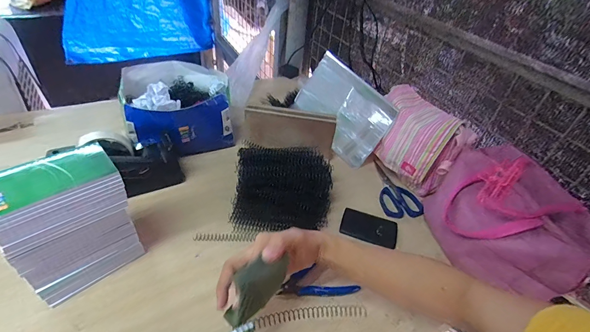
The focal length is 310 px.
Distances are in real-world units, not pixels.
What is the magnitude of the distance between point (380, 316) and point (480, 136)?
43.1 cm

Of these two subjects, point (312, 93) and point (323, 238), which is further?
point (312, 93)

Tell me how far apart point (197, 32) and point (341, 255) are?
6.528ft

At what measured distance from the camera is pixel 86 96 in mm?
2209

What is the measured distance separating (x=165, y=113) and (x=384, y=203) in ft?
1.568

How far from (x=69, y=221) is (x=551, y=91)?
75.0 centimetres

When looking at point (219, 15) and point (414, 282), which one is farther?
point (219, 15)

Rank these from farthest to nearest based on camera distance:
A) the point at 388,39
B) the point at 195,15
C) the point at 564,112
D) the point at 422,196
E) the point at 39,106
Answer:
the point at 195,15
the point at 39,106
the point at 388,39
the point at 422,196
the point at 564,112

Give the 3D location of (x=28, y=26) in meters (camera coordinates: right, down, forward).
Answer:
(-1.594, -0.835, 1.838)

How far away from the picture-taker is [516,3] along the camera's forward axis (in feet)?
1.659

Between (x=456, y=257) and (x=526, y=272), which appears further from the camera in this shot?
(x=456, y=257)

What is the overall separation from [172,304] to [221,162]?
31.3 cm

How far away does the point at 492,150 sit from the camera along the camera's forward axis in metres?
0.584

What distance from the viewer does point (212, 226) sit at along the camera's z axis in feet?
1.839

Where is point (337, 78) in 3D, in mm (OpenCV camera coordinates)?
(107, -221, 775)

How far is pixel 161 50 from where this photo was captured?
191.5 cm

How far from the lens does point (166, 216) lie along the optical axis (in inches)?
22.47

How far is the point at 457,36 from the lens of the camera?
626mm

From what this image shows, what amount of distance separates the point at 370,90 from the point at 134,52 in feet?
5.361

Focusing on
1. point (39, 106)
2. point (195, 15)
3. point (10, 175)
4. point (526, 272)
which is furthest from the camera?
point (195, 15)

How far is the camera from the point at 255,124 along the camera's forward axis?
0.677m

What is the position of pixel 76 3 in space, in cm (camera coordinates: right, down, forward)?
(-103.3, -76.6, 145.4)

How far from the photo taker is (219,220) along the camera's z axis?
571mm
